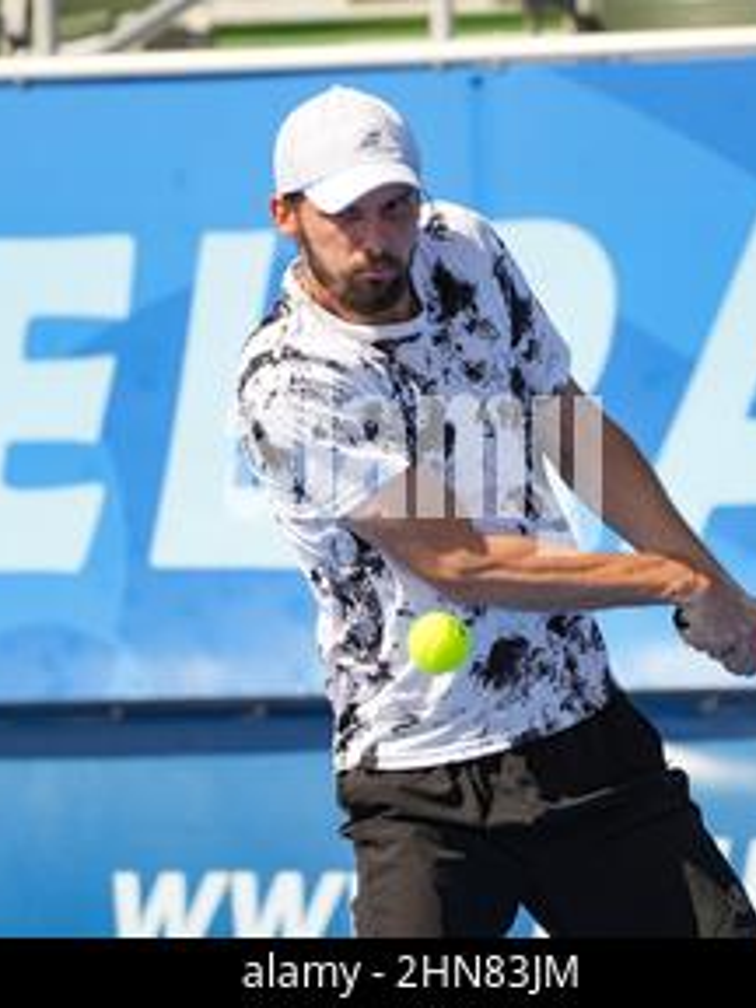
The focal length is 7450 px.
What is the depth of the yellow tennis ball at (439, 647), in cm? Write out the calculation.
Edge pixels: (406, 643), (472, 643)
Real size ~ 10.4 cm
Size in the image = 472 - 406 = 66 px
Depth = focal length * real size / size in the image = 7450 * 10.4 / 66 = 1173.9 cm
